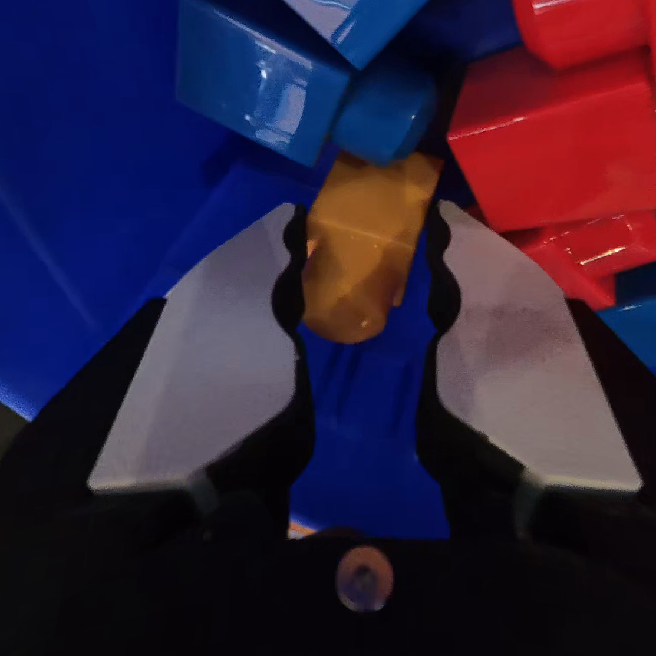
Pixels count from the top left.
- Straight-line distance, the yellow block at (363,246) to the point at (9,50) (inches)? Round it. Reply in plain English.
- Estimated: 3 inches.
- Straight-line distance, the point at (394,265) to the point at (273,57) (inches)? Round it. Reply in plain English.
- Estimated: 2 inches.
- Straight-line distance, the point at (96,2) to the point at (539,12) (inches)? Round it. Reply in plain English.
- Estimated: 3 inches.
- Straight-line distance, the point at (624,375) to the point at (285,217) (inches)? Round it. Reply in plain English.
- Estimated: 3 inches.
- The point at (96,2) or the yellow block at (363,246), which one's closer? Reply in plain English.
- Should be the point at (96,2).
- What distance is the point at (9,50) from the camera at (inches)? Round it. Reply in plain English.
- I'd estimate 3 inches.
